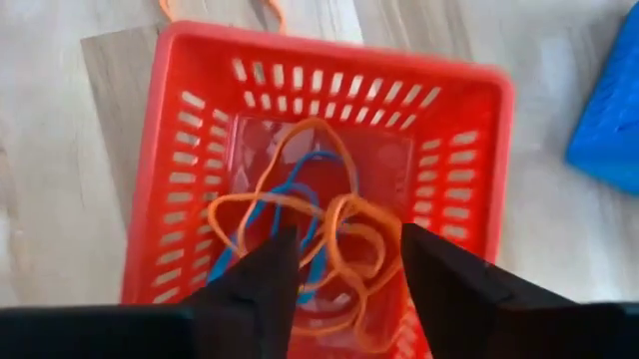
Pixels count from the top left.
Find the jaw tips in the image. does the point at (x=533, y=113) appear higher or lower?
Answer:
Higher
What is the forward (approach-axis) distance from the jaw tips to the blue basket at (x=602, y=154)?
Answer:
37 millimeters
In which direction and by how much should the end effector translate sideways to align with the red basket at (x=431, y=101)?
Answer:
Right: 28 millimeters
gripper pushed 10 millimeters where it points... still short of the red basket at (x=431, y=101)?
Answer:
Yes
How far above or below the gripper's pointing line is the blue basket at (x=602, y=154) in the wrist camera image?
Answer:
Up: 17 millimeters
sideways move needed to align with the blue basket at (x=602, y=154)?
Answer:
Right: 108 millimeters
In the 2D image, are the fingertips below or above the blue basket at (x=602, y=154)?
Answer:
Below
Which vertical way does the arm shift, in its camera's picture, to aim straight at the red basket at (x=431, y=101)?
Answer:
Up
